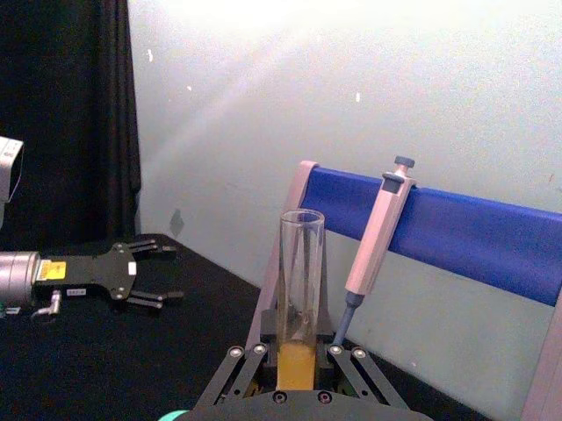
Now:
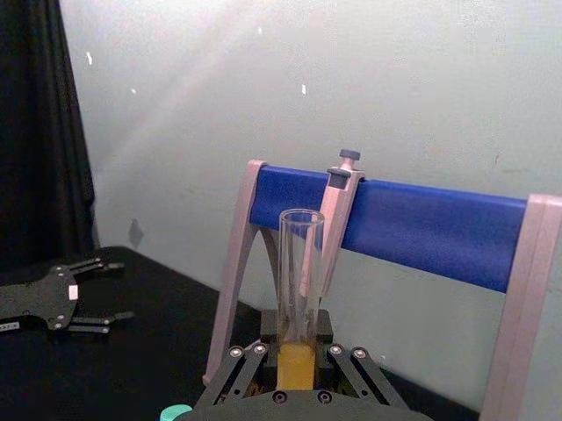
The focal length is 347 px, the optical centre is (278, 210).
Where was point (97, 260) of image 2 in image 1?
[152, 241]
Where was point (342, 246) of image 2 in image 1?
[390, 248]
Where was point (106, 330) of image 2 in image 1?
[160, 305]
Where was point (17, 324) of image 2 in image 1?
[84, 290]
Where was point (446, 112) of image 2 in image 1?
[501, 127]
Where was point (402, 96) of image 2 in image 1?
[457, 109]
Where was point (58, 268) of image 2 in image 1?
[119, 245]
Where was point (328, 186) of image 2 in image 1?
[382, 190]
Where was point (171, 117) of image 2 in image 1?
[223, 115]
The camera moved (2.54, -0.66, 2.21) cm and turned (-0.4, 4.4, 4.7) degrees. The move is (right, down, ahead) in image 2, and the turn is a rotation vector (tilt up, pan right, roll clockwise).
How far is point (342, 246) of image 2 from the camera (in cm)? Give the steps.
Same point in image 1: (390, 248)
Lens distortion: small
Without the rotation = (390, 248) rotated by (0.4, -4.4, -4.7) degrees = (364, 237)
Parallax in x = 364 - 342 = 22 px
Pixels from centre = 364 - 278 = 86 px
Depth = (focal length × move right - pixels from centre × move ahead) / parallax = (347 × 2.54 - 86 × 2.21) / 22 = (881.38 - 190.06) / 22 = 691.32 / 22 = 31.4 cm
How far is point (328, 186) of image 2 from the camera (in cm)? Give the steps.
Same point in image 1: (382, 190)
Lens distortion: small
Without the rotation = (382, 190) rotated by (0.4, -4.4, -4.7) degrees = (352, 181)
Parallax in x = 352 - 328 = 24 px
Pixels from centre = 352 - 278 = 74 px
Depth = (focal length × move right - pixels from centre × move ahead) / parallax = (347 × 2.54 - 74 × 2.21) / 24 = (881.38 - 163.54) / 24 = 717.84 / 24 = 29.9 cm
